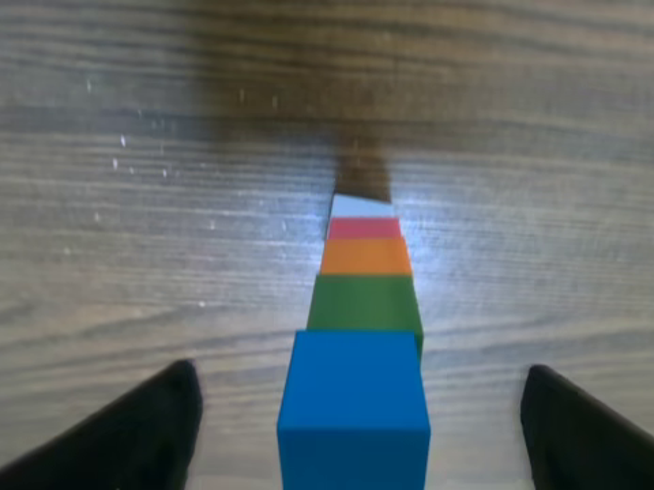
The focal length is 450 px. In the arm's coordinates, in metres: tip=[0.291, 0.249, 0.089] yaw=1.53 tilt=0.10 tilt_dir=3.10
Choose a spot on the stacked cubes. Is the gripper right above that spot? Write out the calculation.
Stacked cubes: pixel (360, 313)
Spot straight below the gripper: (358, 386)
Gap right in the picture ≈ 0.000 m
Gap up in the picture ≈ 0.013 m
Picture right, in the arm's axes = (cos(yaw), sin(yaw)) = (cos(1.53), sin(1.53)) = (0.041, 0.999)
Picture up, in the arm's axes = (-sin(yaw), cos(yaw)) = (-0.999, 0.041)
Move = gap right × picture right + gap up × picture up = 0.000 × (0.041, 0.999) + 0.013 × (-0.999, 0.041) = (-0.013, 0.001) m
Target = tip + move = (0.291, 0.249) + (-0.013, 0.001) = (0.278, 0.250) m
Length of the move = √((-0.013)² + 0.001²) = 0.013 m
Lined up (within 0.02 m)? 0.013 < 0.02, so yes
